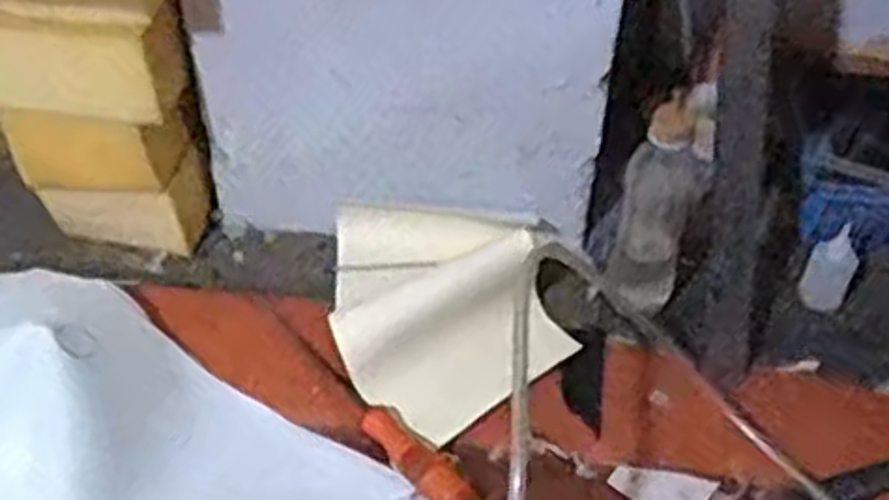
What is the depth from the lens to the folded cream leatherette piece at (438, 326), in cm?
90.8
